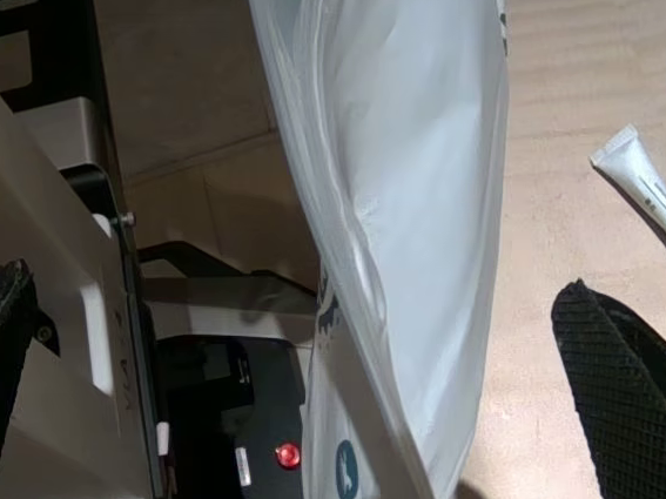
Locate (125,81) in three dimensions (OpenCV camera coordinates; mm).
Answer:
(-376, -304, 1357)

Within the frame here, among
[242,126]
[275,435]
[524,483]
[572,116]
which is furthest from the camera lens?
[242,126]

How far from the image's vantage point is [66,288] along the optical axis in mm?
385

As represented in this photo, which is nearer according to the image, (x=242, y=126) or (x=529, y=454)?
(x=529, y=454)

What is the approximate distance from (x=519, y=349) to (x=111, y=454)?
193 millimetres

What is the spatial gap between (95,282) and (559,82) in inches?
9.62

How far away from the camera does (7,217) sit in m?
0.31

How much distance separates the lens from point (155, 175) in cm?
126.4

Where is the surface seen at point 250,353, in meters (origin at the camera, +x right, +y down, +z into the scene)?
(-0.095, 0.119, 0.861)

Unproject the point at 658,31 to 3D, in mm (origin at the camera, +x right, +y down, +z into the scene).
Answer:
(138, -93, 354)

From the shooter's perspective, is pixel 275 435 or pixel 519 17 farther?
pixel 275 435

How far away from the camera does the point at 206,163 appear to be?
49.47 inches

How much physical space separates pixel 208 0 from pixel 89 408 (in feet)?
3.92

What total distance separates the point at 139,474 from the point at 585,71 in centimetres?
29.0

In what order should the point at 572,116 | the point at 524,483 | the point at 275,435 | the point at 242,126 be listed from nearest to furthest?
1. the point at 524,483
2. the point at 572,116
3. the point at 275,435
4. the point at 242,126

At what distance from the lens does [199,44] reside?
1364mm

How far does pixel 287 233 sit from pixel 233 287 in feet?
0.98

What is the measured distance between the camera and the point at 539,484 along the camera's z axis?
0.28 meters

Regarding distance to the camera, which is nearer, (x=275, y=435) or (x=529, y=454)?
(x=529, y=454)

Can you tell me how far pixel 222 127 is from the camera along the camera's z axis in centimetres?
128.5

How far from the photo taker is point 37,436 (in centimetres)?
26.2

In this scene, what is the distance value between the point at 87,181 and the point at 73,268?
0.12m

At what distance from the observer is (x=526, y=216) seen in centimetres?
32.6
